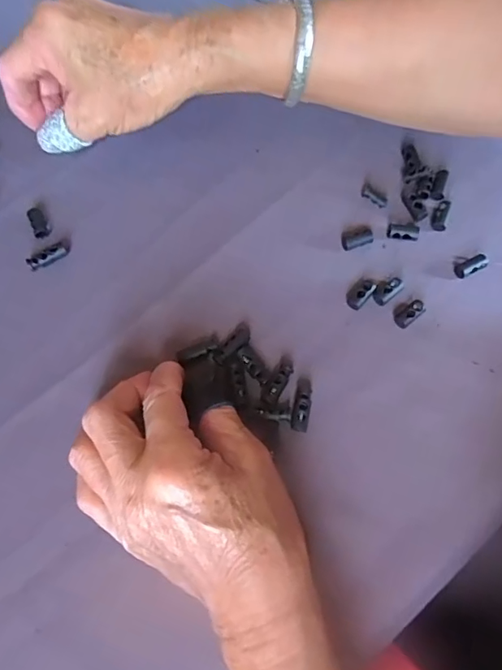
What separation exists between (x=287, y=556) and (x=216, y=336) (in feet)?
0.427

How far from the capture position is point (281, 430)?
27.4 cm

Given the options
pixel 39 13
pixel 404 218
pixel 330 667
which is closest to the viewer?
pixel 330 667

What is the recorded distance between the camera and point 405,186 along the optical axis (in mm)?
334

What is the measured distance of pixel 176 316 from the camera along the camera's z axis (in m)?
0.298

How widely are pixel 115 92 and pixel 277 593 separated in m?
0.268

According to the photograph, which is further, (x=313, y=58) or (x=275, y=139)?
(x=275, y=139)

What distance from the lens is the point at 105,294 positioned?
0.300 meters

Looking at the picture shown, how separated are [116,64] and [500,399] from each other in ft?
0.924

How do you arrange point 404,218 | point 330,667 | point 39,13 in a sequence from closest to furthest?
point 330,667
point 39,13
point 404,218

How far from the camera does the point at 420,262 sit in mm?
317

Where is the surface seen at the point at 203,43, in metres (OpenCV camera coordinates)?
(-0.025, -0.154, 0.265)

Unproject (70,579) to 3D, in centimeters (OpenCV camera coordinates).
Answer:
(-9.3, 12.6, 24.9)

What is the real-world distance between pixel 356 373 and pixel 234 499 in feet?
0.370

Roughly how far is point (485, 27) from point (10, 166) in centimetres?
29.1

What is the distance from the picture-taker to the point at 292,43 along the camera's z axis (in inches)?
10.49

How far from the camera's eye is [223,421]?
0.245 meters

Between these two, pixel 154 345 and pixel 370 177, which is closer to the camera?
pixel 154 345

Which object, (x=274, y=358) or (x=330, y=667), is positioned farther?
(x=274, y=358)

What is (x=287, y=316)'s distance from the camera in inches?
11.96

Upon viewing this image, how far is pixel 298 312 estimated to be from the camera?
0.305m

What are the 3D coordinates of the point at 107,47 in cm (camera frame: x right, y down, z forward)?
(-7.7, -15.4, 26.7)

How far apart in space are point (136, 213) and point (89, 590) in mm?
225
